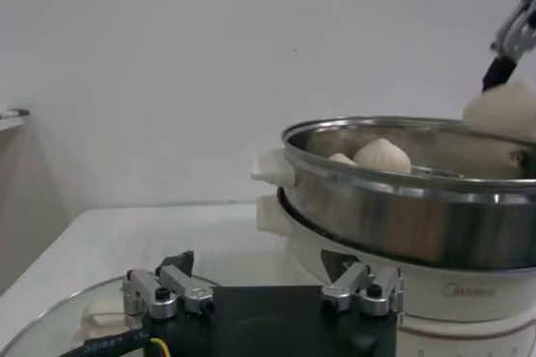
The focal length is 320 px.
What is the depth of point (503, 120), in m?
0.31
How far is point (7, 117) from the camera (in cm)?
59.4
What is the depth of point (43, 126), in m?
0.66
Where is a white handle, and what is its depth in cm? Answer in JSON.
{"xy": [272, 169], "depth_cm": 33.4}
